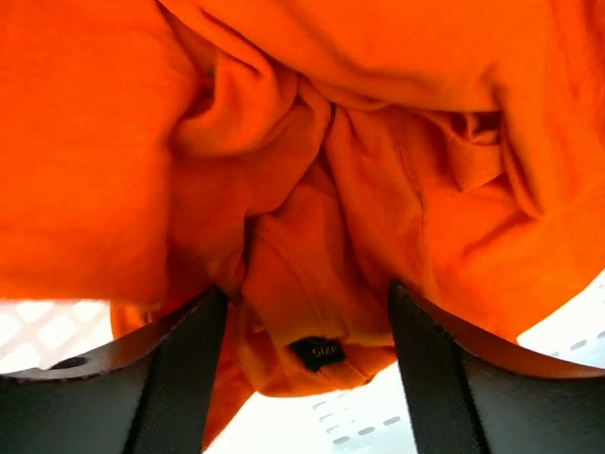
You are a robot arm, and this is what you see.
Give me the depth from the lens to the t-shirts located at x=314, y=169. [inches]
around 5.5 in
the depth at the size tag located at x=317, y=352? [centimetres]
around 13.4 cm
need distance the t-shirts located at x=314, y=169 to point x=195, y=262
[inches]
around 2.1 in
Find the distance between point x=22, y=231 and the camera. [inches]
around 3.8 in
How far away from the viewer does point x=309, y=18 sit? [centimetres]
around 10.2 cm
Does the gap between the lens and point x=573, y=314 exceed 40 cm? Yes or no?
no
